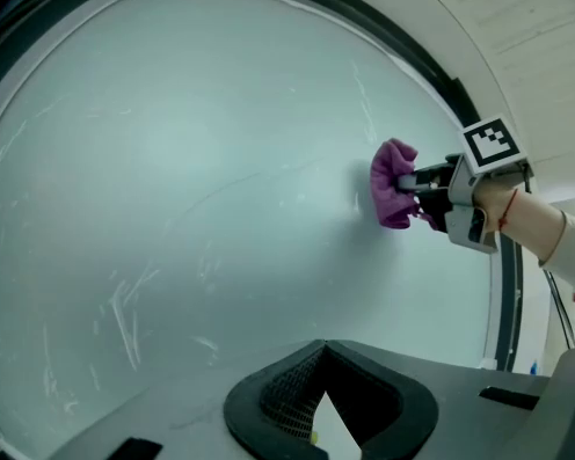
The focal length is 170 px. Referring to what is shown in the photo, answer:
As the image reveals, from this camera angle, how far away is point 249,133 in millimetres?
216

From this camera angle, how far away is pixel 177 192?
0.176 m

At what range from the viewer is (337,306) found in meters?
0.201

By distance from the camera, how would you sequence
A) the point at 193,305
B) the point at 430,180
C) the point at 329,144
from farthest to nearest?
the point at 329,144 > the point at 430,180 > the point at 193,305

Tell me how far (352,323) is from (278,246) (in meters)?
0.144

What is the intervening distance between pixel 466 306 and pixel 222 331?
636 mm

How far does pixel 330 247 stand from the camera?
0.216 metres

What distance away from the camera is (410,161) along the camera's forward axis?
0.715ft

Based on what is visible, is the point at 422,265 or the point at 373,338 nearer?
the point at 373,338

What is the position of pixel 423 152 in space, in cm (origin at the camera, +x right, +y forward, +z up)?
(34.1, 36.2, 21.7)

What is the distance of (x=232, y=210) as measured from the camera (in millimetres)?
190

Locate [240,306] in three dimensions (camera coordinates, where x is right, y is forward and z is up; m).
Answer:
(-0.050, 0.170, -0.077)

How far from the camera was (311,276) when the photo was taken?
200 mm

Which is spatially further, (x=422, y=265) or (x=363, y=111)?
(x=363, y=111)

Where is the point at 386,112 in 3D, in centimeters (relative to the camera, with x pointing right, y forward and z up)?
(21.5, 33.6, 28.2)

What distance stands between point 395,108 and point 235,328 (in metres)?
0.565

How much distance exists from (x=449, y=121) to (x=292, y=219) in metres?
0.928

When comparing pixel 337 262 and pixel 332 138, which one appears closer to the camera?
pixel 337 262

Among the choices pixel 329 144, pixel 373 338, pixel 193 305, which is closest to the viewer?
pixel 193 305

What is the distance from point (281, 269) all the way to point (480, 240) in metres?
0.238

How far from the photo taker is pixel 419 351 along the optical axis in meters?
0.230

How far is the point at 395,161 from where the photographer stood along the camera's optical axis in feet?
0.724

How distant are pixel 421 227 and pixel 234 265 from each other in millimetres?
345
